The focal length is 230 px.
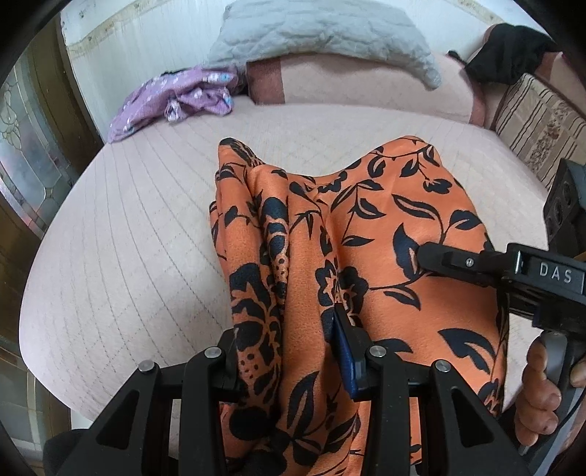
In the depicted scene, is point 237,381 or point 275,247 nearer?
point 237,381

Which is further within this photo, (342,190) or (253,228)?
(342,190)

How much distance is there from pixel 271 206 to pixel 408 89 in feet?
2.198

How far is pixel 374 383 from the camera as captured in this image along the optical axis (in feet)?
0.214

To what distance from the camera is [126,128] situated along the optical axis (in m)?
0.443

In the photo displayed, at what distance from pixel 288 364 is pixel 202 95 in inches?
23.21

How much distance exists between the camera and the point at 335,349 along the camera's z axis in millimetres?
91

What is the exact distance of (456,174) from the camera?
1.040 ft

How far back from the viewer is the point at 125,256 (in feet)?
0.794

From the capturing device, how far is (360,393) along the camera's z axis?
6.4 centimetres

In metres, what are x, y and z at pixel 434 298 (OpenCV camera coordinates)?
(0.096, 0.032, 0.127)

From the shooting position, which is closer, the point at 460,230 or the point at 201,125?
the point at 460,230

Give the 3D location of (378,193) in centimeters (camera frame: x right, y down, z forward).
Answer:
(7.0, -4.7, 17.0)

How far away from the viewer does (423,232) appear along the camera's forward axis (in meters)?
0.147

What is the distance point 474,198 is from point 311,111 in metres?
0.406

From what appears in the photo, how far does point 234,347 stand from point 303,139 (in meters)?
0.381

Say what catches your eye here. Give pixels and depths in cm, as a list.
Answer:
- quilted bed (121, 256): 24.2 cm
- pink bolster (366, 84): 46.9 cm

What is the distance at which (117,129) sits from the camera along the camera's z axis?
458 mm
